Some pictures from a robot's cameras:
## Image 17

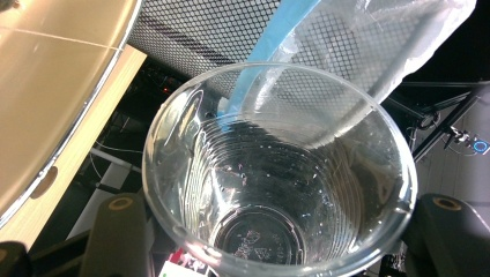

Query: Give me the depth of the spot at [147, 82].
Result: About 2027 millimeters from the camera.
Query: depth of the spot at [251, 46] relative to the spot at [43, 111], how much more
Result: The gap is 82 millimeters.
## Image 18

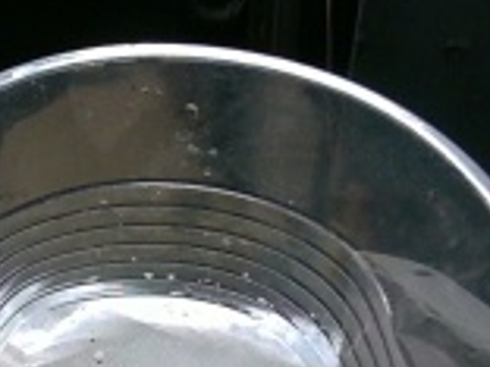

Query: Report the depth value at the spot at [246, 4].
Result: The camera is 1327 millimeters from the spot at [246, 4].
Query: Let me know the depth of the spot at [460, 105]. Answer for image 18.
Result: The spot at [460, 105] sits about 1665 millimeters away.
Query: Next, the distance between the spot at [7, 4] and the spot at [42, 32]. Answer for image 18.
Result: About 71 millimeters apart.
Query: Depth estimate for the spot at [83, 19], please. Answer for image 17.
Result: Roughly 100 millimeters.
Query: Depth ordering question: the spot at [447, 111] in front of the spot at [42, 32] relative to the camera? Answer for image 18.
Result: No.
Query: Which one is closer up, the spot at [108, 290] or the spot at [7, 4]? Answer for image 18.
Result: The spot at [108, 290] is nearer.
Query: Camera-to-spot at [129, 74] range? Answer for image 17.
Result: 491 millimeters.
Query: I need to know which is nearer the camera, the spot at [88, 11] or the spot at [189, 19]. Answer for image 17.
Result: The spot at [88, 11] sits closer.
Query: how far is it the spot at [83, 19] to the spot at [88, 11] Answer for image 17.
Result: Around 4 millimeters.
